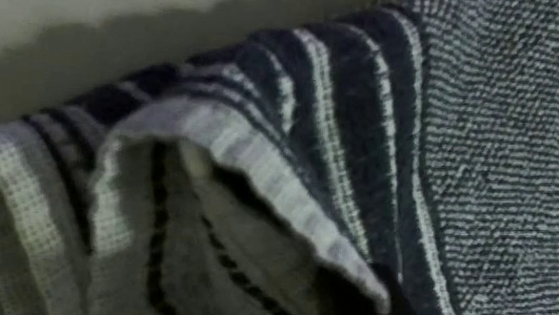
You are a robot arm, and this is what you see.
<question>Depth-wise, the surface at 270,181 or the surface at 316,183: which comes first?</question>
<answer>the surface at 270,181</answer>
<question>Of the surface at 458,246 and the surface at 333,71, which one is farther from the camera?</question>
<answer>the surface at 458,246</answer>
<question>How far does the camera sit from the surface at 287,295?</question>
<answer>about 154 mm</answer>
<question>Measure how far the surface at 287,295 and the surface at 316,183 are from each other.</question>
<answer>about 35 mm</answer>
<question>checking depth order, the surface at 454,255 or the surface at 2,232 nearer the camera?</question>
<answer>the surface at 2,232</answer>
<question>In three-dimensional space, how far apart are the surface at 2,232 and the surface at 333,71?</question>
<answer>about 92 mm</answer>
